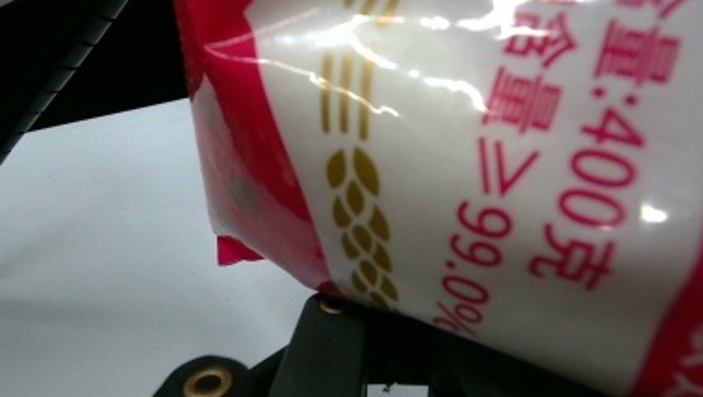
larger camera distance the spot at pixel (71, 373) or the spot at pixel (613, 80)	the spot at pixel (71, 373)
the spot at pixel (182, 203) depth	11.2in
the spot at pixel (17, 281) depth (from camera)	8.7in
